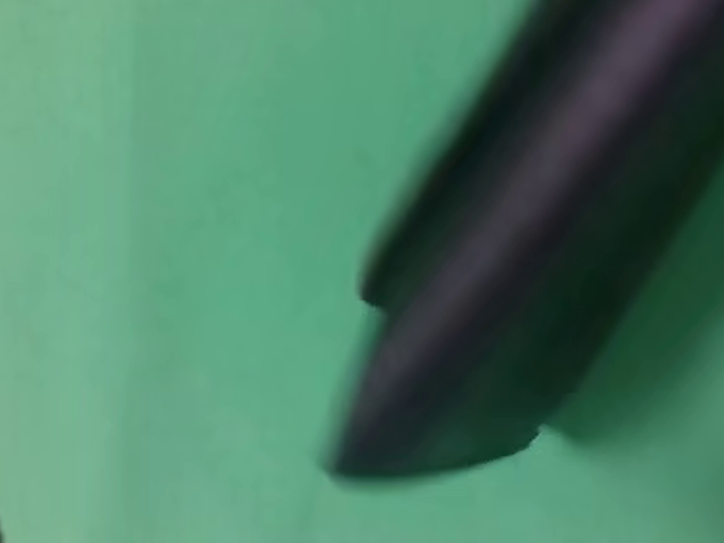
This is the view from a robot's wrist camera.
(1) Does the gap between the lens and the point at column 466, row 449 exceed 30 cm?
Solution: No.
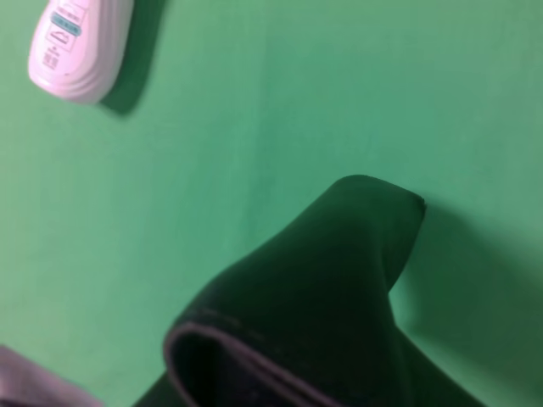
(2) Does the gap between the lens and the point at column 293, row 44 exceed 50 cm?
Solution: No.
